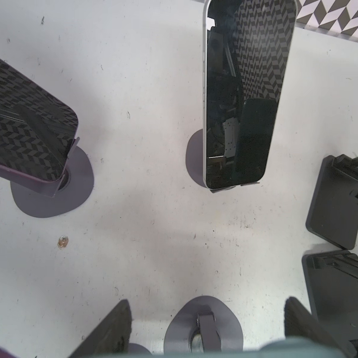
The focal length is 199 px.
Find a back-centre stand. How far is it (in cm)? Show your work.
Location: (194, 158)
Edges: (193, 133), (196, 182)
Span in pixels = √((196 − 193)² + (182 − 133)²) = 49 px
True span ≈ 6.7 cm
Distance from the camera = focal length × true span ÷ span in pixels = 199 × 6.7 ÷ 49 = 27.2 cm
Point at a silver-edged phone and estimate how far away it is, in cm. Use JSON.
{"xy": [243, 102], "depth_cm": 18.1}
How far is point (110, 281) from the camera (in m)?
0.220
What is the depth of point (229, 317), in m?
0.230
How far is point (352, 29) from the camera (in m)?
0.380
